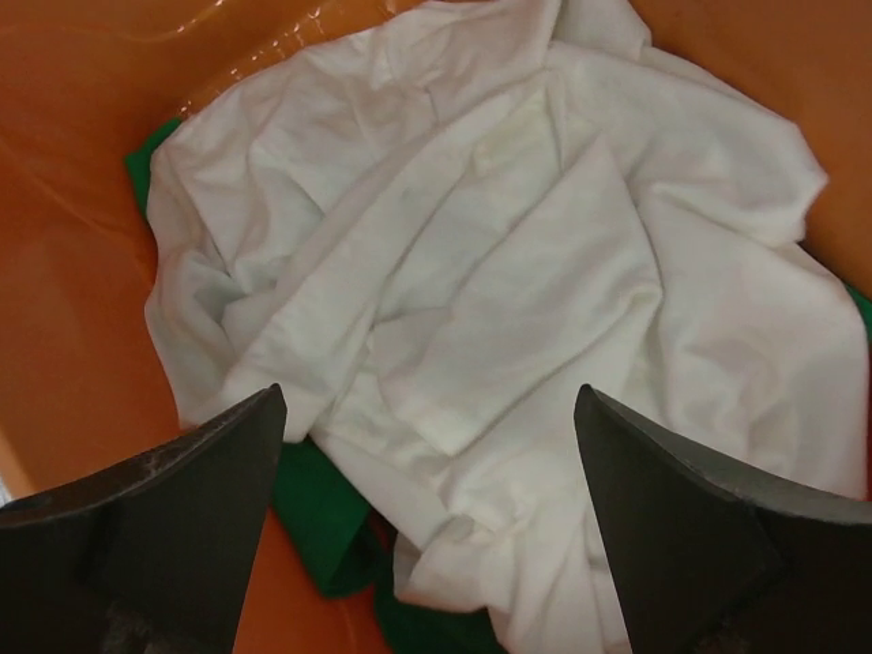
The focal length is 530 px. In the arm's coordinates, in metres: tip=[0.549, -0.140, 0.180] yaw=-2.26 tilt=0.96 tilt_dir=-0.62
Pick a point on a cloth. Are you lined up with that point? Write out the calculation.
Cloth: pixel (470, 211)
Going straight down, the gripper lands at: (442, 395)
Gap right in the picture ≈ 0.011 m
Gap up in the picture ≈ 0.079 m
Picture right, in the arm's axes = (cos(yaw), sin(yaw)) = (cos(-2.26), sin(-2.26)) = (-0.636, -0.772)
Picture up, in the arm's axes = (-sin(yaw), cos(yaw)) = (0.772, -0.636)
Move = gap right × picture right + gap up × picture up = 0.011 × (-0.636, -0.772) + 0.079 × (0.772, -0.636) = (0.054, -0.059) m
Target = tip + move = (0.549, -0.140) + (0.054, -0.059) = (0.603, -0.199) m
Distance to move = √(0.054² + (-0.059)²) = 0.080 m
Lined up (within 0.02 m)? 0.080 ≥ 0.02, so no
